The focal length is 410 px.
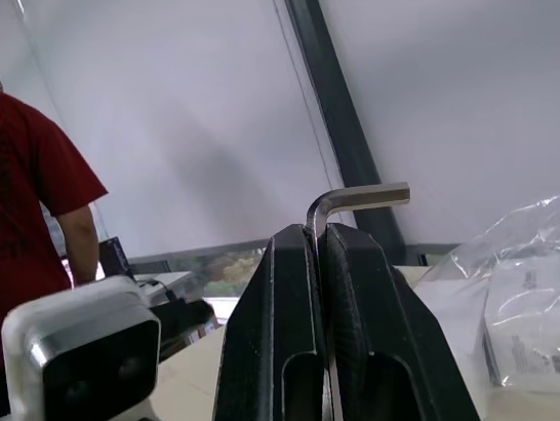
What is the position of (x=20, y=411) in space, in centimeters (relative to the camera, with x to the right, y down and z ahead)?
(-8.8, 6.8, 13.4)

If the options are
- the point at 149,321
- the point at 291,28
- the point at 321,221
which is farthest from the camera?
the point at 291,28

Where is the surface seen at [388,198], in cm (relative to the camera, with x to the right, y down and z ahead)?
(2.7, -0.3, 10.2)

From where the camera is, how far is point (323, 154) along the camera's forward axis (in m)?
0.867

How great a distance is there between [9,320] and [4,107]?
967mm

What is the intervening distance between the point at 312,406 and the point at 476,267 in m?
0.375

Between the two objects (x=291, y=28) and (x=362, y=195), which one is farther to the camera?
(x=291, y=28)

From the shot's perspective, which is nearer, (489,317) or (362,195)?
(362,195)

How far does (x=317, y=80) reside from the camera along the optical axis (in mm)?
803

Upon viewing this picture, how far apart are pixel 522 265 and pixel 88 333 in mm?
357

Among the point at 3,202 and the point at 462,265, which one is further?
the point at 3,202

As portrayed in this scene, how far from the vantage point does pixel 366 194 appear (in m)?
0.101

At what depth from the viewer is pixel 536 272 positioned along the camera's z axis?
0.344 meters

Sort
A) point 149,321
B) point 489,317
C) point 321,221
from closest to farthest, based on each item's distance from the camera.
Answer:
point 321,221
point 149,321
point 489,317

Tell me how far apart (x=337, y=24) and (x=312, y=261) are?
2.611 ft

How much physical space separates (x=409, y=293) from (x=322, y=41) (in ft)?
2.622

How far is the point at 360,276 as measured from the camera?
7.0 centimetres

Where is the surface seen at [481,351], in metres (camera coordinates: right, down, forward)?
(0.159, 0.111, 0.314)

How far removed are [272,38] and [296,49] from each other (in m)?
0.069

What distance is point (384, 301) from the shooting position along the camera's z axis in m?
0.066

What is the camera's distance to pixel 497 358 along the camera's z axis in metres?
0.309

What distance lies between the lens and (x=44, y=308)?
13.0 centimetres

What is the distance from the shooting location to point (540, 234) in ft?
1.246
